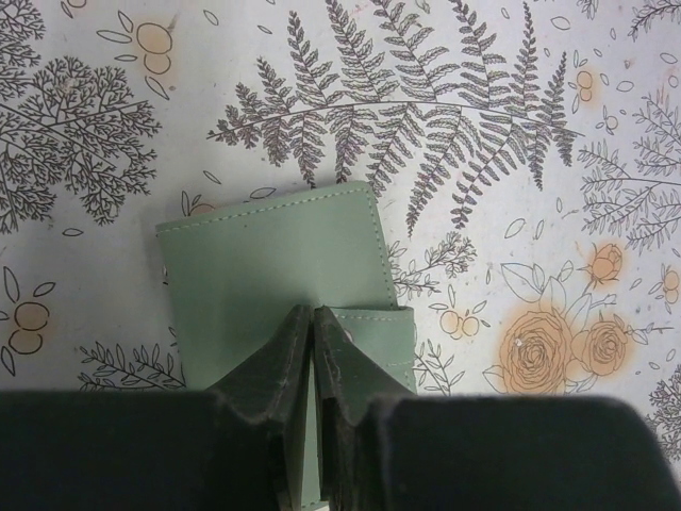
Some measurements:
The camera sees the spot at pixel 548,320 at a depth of 209 millimeters.
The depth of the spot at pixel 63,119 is 136 millimeters.
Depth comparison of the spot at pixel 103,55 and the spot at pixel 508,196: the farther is the spot at pixel 508,196.
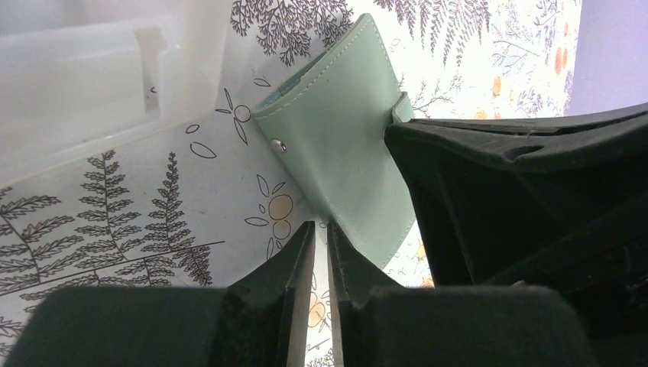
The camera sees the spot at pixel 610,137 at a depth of 58 millimeters.
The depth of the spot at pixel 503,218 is 99 millimeters.
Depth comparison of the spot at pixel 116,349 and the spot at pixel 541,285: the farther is the spot at pixel 541,285.
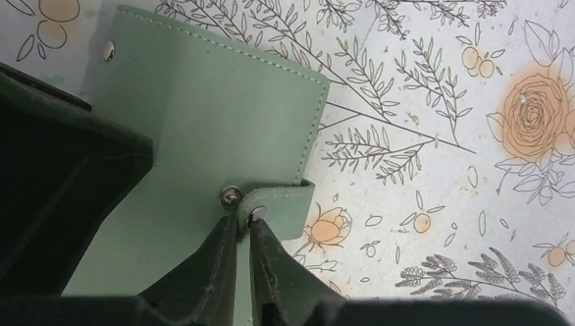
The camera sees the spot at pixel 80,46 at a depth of 141 millimeters.
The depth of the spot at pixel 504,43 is 205 millimeters.
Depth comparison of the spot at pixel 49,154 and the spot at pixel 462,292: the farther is the spot at pixel 462,292.
